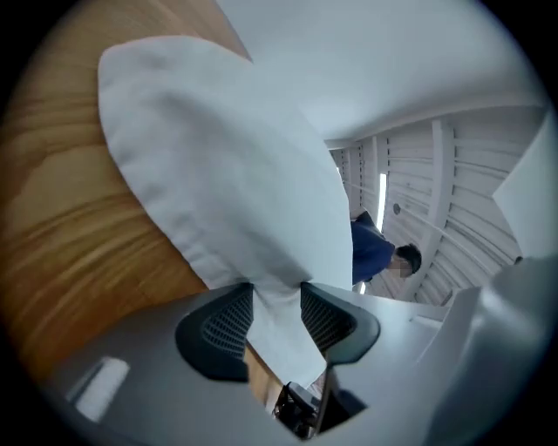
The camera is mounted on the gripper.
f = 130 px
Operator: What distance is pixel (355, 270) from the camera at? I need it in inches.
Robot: 28.9
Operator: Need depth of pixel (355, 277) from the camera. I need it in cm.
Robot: 73.0
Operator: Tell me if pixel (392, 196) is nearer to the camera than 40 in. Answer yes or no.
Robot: No
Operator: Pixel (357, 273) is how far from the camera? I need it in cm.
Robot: 72.8
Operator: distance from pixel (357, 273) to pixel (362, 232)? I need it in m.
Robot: 0.324
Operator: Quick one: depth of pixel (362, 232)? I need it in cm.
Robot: 89.1
